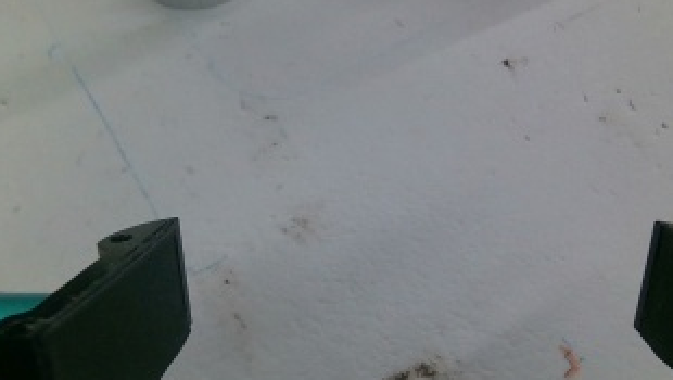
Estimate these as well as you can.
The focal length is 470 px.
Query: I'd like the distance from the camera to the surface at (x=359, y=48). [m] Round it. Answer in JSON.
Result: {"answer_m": 0.23}
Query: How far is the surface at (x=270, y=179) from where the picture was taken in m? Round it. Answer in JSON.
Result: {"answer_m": 0.19}
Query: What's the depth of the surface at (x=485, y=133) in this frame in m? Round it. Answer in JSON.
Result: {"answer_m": 0.20}
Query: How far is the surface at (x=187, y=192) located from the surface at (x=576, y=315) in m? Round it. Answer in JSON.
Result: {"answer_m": 0.15}
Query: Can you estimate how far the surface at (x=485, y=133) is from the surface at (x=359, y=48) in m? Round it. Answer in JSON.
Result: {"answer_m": 0.07}
